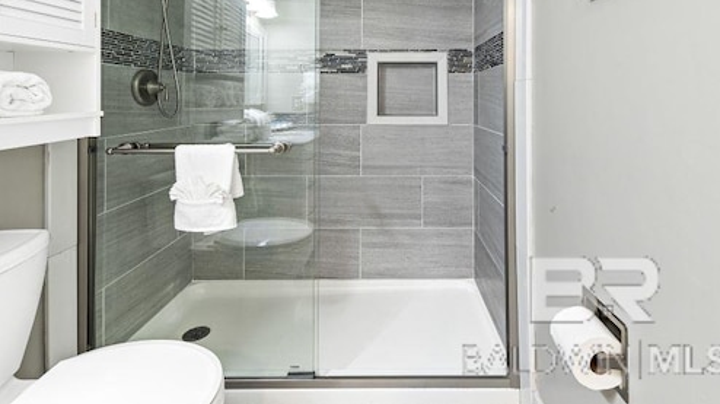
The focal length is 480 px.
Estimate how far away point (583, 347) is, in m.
1.019
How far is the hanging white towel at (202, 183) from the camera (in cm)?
181.3
